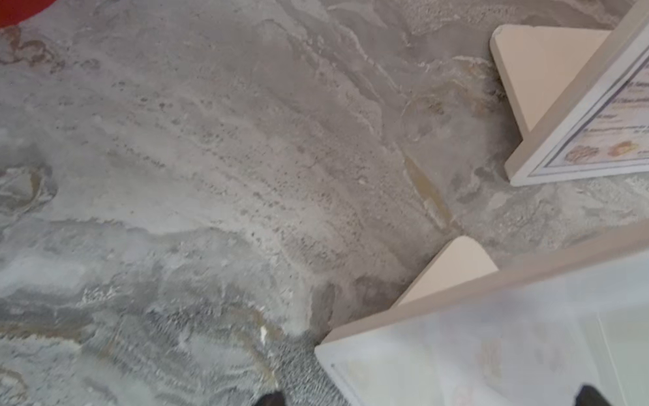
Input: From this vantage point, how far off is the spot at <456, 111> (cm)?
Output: ~26.6 centimeters.
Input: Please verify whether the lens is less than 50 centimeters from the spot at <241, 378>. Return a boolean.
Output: True
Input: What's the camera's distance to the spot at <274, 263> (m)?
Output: ~0.238 meters.
